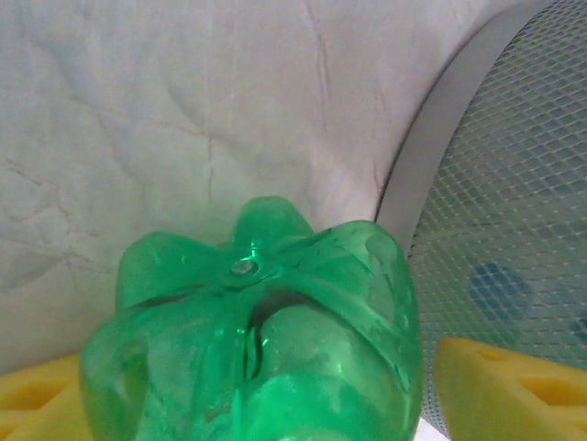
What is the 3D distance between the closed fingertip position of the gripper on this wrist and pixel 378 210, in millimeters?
66

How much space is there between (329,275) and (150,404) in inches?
1.60

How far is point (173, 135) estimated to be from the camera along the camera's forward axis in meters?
0.082

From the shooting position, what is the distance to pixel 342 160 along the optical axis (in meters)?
0.116

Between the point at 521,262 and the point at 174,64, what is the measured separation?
99 millimetres

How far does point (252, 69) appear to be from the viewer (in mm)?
88

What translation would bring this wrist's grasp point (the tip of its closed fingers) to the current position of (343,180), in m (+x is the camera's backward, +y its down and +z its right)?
(-0.026, -0.049, 0.017)

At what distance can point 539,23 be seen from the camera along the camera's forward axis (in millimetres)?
118

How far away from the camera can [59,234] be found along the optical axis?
0.074m

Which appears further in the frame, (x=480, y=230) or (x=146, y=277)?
(x=480, y=230)

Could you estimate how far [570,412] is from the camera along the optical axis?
58 mm

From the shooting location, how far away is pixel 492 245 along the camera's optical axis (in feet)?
0.329

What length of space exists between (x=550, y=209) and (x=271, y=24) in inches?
3.33

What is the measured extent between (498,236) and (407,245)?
0.029 metres

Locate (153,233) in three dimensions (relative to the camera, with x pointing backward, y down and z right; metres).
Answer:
(-0.085, 0.003, -0.032)

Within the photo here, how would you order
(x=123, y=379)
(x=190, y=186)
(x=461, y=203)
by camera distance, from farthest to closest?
(x=461, y=203) > (x=190, y=186) > (x=123, y=379)

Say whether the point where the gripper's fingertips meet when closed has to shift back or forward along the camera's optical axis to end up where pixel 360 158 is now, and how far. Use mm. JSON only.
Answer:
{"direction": "forward", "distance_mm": 28}

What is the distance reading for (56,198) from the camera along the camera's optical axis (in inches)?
2.81

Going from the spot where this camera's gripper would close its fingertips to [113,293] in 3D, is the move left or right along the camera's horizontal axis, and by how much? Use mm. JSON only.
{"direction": "left", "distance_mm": 42}

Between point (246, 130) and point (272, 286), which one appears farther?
point (246, 130)

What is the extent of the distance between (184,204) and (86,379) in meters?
0.042

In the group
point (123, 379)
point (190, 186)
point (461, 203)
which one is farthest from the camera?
point (461, 203)

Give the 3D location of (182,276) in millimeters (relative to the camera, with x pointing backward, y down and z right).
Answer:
(-79, 12, -23)

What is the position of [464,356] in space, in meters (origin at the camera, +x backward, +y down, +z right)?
(-0.079, 0.030, 0.039)

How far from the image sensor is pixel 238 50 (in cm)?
8.5

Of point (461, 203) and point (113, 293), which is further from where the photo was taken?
point (461, 203)

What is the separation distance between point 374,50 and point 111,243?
92 mm
